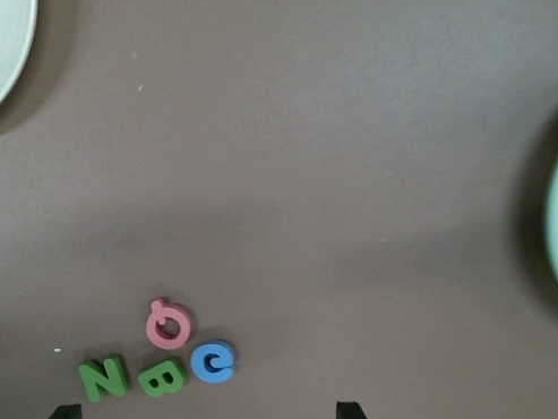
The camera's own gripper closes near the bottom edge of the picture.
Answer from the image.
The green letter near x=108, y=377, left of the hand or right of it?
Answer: left
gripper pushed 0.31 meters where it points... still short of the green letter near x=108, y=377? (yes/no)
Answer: No
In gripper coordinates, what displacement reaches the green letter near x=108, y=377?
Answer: 0.086 meters to the left, 0.054 meters down, 0.162 meters forward
